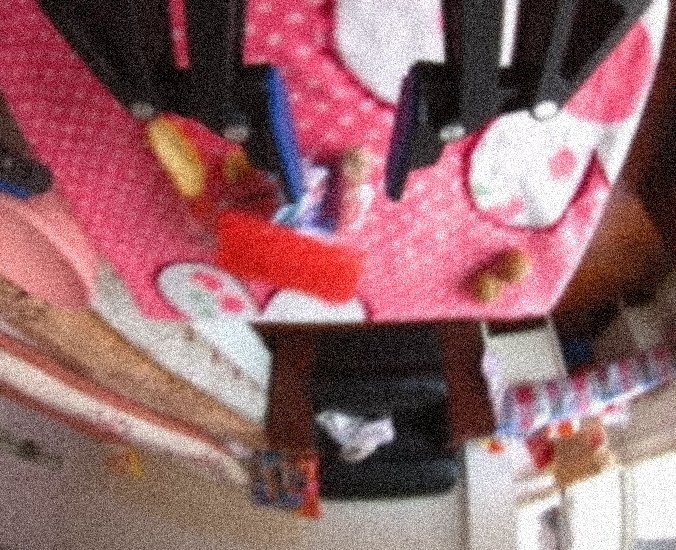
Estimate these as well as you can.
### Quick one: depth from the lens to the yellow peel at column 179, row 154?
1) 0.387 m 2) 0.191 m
2) 0.191 m

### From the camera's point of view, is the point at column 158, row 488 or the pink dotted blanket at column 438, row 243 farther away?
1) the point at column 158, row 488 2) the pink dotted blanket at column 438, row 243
1) the point at column 158, row 488

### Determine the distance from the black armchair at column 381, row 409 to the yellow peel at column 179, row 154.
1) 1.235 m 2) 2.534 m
1) 1.235 m

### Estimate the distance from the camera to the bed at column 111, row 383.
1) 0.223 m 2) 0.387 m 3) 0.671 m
3) 0.671 m

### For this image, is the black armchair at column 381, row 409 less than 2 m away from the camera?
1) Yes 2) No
1) Yes

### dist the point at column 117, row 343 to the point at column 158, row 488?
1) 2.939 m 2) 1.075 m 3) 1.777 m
3) 1.777 m

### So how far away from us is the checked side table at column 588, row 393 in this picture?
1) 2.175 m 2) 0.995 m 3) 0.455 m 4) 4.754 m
2) 0.995 m

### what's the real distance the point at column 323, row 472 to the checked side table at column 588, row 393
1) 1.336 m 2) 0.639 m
1) 1.336 m

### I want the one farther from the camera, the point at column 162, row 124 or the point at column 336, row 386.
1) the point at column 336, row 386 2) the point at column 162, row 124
1) the point at column 336, row 386

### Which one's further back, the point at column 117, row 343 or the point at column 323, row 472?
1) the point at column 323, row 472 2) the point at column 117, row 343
1) the point at column 323, row 472

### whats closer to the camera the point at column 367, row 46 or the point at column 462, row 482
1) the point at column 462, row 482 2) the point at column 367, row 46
2) the point at column 367, row 46

